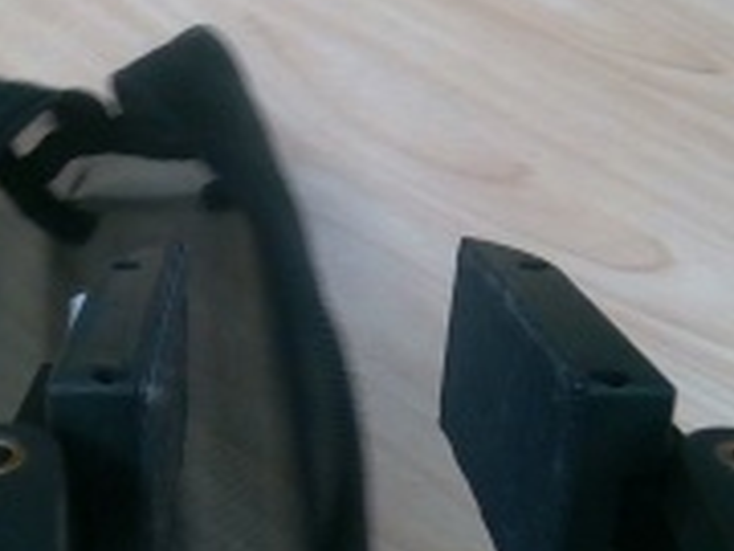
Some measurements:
Between the point at (238, 369) and the point at (625, 46), the one lying at greater depth is the point at (625, 46).
Looking through the camera, the point at (568, 193) is about 25 centimetres away.
From the lens, the point at (650, 42) is about 27 centimetres away.
Measured in 3D, the distance from the point at (108, 475) to the point at (568, 193) is 19 centimetres.
